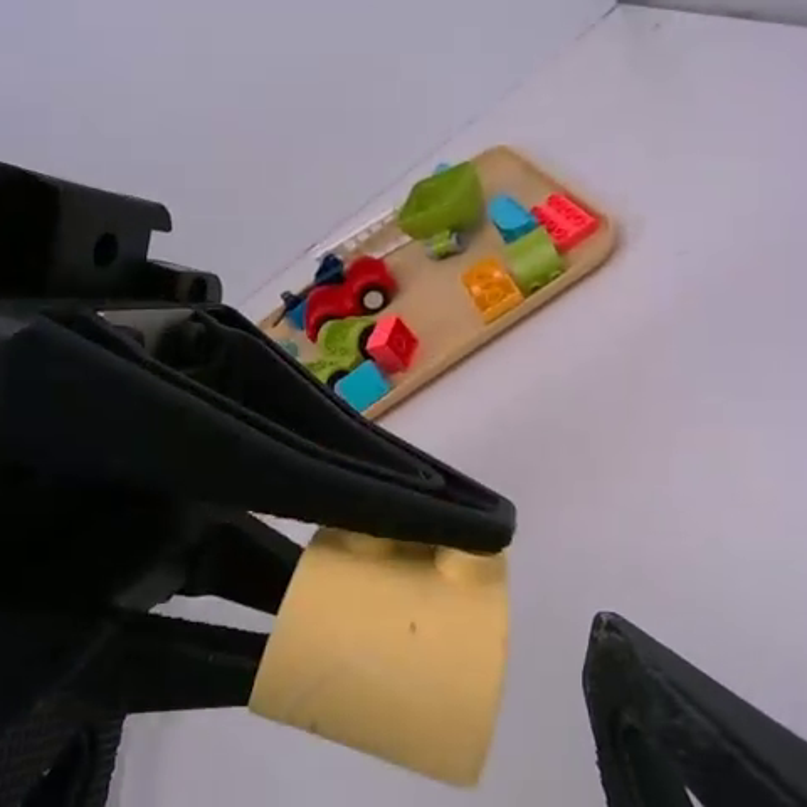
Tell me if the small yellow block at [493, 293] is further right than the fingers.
Yes

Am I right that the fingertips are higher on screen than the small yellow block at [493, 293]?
No

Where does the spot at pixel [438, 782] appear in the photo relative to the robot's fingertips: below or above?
Below

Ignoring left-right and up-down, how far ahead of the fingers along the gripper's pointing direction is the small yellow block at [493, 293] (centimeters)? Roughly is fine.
39 centimeters

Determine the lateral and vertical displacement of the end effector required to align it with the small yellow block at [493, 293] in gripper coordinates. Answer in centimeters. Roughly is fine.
10 centimeters to the right, then 6 centimeters down

